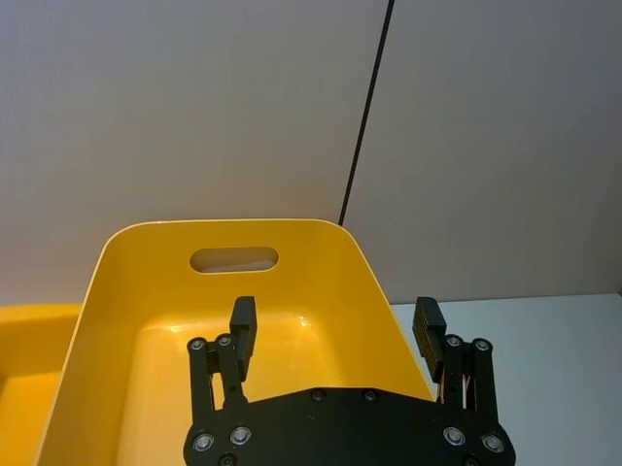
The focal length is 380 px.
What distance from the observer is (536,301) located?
483mm

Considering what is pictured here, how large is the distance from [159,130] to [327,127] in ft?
0.406

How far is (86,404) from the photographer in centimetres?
23.3

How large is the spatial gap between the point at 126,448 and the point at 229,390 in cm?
21.9

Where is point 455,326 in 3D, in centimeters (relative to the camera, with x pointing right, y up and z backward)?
(16.2, -10.7, -43.3)

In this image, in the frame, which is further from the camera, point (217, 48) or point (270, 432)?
point (217, 48)

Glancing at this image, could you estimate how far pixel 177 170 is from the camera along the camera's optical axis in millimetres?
297

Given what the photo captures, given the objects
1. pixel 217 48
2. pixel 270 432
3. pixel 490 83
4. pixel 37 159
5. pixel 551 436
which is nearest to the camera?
pixel 270 432

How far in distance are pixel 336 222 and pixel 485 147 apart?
0.482ft

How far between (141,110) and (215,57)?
6.4cm

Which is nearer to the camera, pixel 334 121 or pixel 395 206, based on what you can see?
pixel 334 121

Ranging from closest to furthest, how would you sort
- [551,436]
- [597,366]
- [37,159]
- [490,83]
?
[37,159] < [490,83] < [551,436] < [597,366]

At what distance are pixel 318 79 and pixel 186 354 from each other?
26.8cm

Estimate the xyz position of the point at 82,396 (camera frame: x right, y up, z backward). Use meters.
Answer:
(-0.139, -0.099, -0.228)

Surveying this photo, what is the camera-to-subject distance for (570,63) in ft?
0.970

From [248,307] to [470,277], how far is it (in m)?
0.352

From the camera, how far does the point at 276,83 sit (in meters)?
0.268

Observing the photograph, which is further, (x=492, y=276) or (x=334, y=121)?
(x=492, y=276)

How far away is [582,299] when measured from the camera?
0.497m

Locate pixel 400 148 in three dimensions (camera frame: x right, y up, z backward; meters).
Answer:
(0.074, 0.071, -0.319)

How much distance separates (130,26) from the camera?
231 millimetres

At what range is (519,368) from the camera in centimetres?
39.9

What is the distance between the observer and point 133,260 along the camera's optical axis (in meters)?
0.319
